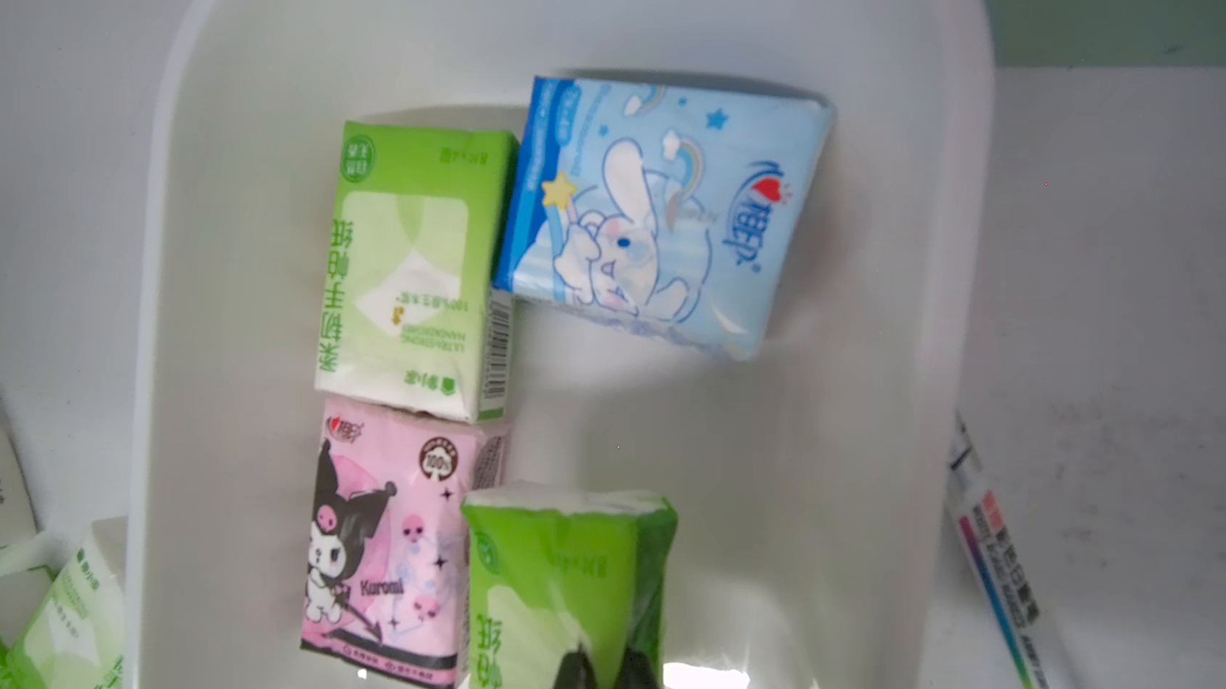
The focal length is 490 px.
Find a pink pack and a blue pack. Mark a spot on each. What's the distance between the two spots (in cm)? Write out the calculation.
Pink pack: at (400, 467), depth ≈ 13.2 cm
Blue pack: at (664, 178), depth ≈ 11.2 cm
Gap in the image plane ≈ 9.5 cm
Depth gap = 13.2 - 11.2 = 2.0 cm
Distance = √(gap in the image plane² + depth gap²) = √(9.5² + 2.0²) = 9.7 cm
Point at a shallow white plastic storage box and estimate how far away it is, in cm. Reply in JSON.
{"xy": [789, 449], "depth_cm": 13.6}
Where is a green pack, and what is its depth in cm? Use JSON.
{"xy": [414, 317], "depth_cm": 13.1}
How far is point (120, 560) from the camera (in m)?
0.170
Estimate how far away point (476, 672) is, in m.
0.101
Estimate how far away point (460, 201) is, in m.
0.126
